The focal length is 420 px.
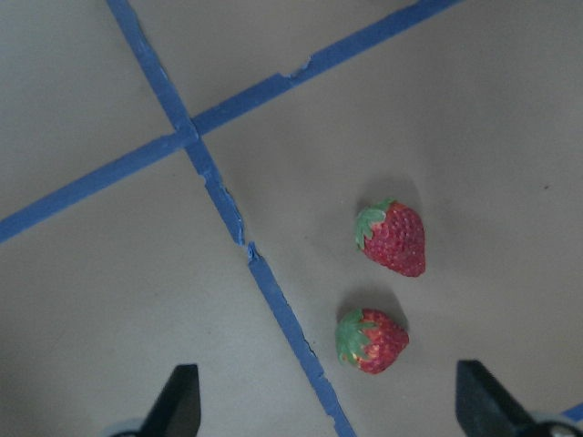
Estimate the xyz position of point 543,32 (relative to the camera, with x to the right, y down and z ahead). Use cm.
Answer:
(12.2, -9.2, 20.5)

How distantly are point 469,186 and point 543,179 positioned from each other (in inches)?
1.51

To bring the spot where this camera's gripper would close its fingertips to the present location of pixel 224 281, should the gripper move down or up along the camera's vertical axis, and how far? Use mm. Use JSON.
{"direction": "up", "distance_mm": 25}

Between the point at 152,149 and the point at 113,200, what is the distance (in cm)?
3.3

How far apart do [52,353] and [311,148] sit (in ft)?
0.573

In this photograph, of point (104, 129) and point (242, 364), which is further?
point (242, 364)

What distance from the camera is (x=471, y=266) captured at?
0.224 m

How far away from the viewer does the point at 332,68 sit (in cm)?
20.5

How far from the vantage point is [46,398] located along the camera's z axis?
22.9 centimetres

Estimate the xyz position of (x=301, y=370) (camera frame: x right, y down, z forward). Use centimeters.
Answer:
(0.5, 8.2, 23.1)

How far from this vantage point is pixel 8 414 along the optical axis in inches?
9.06

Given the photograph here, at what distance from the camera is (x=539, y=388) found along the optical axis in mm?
237

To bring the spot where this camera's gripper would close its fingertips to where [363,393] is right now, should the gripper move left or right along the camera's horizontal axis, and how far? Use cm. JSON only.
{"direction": "right", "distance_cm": 2.7}

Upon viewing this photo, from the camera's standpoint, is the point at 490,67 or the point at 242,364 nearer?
the point at 490,67

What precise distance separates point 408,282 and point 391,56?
0.115 meters

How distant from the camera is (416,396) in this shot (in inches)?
9.27

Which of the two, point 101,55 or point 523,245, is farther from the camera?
point 523,245

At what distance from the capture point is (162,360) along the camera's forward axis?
227mm

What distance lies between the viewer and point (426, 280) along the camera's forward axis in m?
0.225

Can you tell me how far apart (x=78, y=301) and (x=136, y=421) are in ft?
0.243

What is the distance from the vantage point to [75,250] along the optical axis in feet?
0.708

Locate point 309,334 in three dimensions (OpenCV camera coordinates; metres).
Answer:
(0.009, 0.062, 0.228)

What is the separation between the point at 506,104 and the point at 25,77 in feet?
0.773

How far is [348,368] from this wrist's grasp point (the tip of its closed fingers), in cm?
7.7

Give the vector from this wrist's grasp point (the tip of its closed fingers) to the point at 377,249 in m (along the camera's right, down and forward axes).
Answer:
(0.027, -0.044, 0.035)
